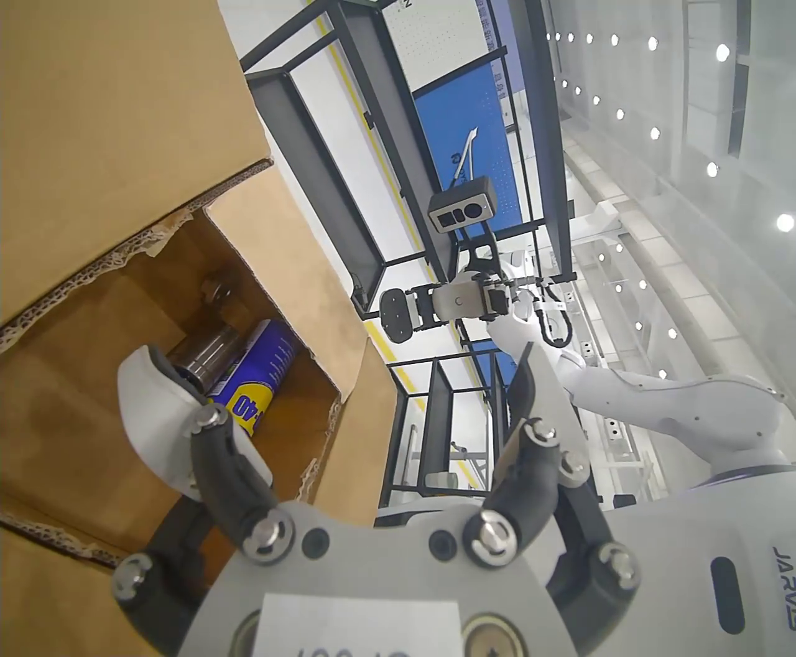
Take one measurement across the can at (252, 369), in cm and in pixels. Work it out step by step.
True span ≈ 5.5 cm
Edge pixels: (237, 359), (278, 388)
Apparent span = √((278 − 237)² + (388 − 359)²) = 50 px
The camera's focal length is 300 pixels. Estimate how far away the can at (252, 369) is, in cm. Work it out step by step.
Distance from the camera = focal length × true span / apparent span = 300 × 5.5 / 50 = 33.0 cm
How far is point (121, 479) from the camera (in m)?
0.252
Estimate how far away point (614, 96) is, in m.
4.416
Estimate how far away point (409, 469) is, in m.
2.047
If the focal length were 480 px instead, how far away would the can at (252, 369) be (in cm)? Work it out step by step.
Distance from the camera = focal length × true span / apparent span = 480 × 5.5 / 50 = 52.8 cm
